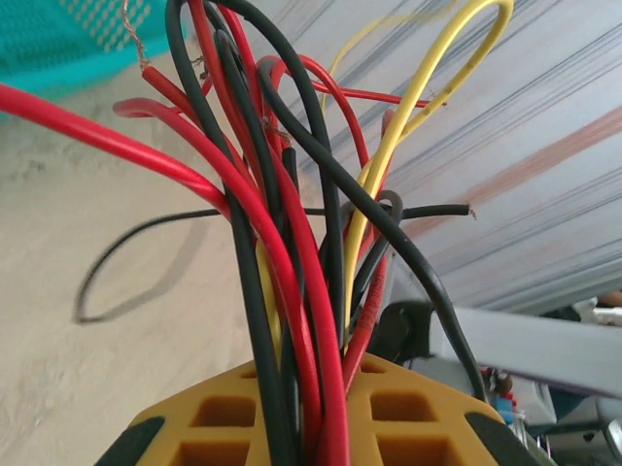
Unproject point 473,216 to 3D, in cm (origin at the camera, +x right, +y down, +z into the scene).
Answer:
(30.1, -2.6, 68.3)

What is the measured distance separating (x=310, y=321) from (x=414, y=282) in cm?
76.6

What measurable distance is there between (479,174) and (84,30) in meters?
0.617

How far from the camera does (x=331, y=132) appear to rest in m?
0.695

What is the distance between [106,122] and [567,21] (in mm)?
611

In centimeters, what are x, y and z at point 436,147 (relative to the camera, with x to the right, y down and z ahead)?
(22.4, -14.4, 65.3)

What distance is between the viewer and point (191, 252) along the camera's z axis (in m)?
0.426

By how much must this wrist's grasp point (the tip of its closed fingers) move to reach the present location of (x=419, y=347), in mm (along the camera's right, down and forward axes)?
(126, 97, 331)

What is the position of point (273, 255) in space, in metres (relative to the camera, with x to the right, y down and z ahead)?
(-0.006, 0.005, 0.070)

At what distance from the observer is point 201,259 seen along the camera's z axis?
0.432 m

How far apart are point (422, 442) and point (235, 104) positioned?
0.240ft

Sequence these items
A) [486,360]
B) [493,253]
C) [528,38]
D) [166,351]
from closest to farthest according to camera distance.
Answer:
[166,351]
[486,360]
[528,38]
[493,253]

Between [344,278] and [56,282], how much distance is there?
1.058 feet

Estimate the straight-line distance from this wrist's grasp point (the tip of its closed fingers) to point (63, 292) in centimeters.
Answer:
30.0

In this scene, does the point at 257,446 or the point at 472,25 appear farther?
the point at 472,25

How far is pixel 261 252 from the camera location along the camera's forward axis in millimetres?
74

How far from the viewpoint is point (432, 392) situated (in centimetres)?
6.9

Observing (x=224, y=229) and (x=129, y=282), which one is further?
(x=224, y=229)

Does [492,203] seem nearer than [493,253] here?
Yes

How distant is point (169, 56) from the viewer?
1.810 ft

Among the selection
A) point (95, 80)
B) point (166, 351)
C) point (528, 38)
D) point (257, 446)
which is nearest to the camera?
point (257, 446)

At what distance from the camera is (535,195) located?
64.5 centimetres

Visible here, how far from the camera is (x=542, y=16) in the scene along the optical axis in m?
0.519

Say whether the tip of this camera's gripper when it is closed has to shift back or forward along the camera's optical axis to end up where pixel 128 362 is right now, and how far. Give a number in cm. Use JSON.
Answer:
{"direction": "forward", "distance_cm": 23.1}

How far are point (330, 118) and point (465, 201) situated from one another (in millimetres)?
286

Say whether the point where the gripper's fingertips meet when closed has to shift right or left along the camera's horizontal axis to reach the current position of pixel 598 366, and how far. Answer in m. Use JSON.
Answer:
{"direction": "right", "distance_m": 0.252}

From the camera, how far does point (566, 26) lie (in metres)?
0.517
